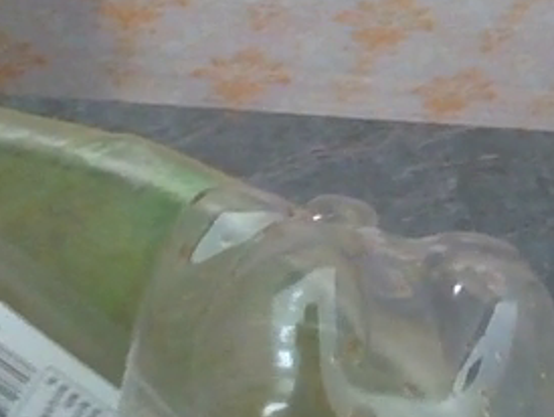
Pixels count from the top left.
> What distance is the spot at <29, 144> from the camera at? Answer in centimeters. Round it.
16 centimeters
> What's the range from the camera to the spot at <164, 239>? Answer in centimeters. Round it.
17 centimeters
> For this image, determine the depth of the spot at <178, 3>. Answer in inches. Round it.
16 inches
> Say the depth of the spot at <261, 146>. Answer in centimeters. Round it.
50 centimeters
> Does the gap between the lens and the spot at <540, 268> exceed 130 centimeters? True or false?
False
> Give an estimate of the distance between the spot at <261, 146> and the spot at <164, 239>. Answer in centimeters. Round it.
33 centimeters
